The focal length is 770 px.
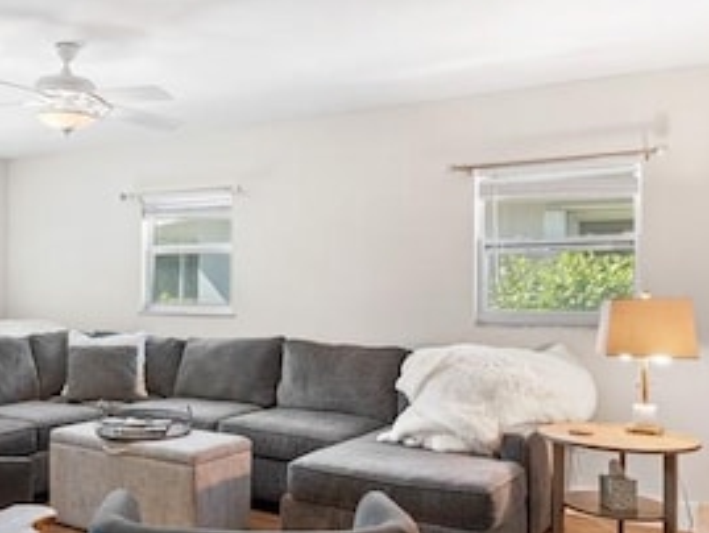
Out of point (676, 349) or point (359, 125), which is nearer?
point (676, 349)

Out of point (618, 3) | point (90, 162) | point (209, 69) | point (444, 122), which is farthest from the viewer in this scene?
point (90, 162)

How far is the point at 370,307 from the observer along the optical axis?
4.96 meters

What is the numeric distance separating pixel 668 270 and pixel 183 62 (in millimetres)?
2707

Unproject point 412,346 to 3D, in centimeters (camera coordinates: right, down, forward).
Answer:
(32, 50, 481)

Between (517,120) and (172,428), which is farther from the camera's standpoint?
(517,120)

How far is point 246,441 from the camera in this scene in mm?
3687

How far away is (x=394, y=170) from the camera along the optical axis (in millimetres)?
4929

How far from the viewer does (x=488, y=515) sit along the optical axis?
3013 millimetres

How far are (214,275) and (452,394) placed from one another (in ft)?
7.98

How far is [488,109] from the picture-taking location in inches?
185

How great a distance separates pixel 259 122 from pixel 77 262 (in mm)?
1971

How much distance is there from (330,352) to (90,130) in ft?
7.94

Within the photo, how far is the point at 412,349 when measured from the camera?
15.6 feet

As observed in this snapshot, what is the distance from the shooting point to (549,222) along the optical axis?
4586 millimetres

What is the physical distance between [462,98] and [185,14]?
2054 millimetres

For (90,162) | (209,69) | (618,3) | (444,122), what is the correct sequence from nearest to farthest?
(618,3)
(209,69)
(444,122)
(90,162)

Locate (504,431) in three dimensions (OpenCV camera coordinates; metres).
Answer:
(0.64, 0.74, 3.53)

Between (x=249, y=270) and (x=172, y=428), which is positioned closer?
(x=172, y=428)

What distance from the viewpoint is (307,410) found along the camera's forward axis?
15.1 ft

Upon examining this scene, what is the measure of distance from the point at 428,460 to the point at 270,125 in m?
2.81

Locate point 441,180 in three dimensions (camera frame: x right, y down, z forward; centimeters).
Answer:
(48, -51, 480)

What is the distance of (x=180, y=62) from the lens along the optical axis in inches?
150
